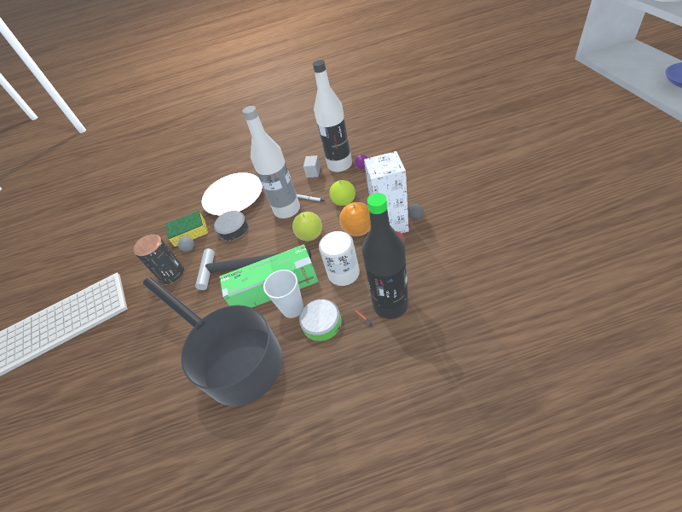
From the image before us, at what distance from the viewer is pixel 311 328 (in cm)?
77.8

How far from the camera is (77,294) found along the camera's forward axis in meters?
0.977

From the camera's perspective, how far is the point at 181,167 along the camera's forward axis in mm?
1292

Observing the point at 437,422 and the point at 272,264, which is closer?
the point at 437,422

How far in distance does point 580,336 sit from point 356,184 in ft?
2.130

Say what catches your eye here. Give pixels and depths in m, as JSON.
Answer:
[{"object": "ball", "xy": [415, 211], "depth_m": 0.935}, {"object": "can", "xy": [158, 258], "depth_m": 0.898}, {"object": "bottle", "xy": [384, 262], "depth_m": 0.657}, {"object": "block", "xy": [312, 166], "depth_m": 1.109}]

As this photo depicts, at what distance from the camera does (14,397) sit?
2.740ft

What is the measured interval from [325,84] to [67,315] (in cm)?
84.6

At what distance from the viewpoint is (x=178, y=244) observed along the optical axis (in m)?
1.007

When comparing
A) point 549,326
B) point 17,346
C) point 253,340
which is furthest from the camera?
point 17,346

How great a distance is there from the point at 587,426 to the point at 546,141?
0.761 m

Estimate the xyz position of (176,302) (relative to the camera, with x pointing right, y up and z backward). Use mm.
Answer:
(-336, -95, -786)

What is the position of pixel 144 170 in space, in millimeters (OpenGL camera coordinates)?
(-673, 294, -1321)

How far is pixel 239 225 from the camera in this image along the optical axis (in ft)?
3.314

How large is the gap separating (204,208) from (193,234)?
0.318 ft

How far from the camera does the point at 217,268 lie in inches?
37.24

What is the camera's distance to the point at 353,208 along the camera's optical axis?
0.915 m

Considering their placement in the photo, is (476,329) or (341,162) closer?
(476,329)
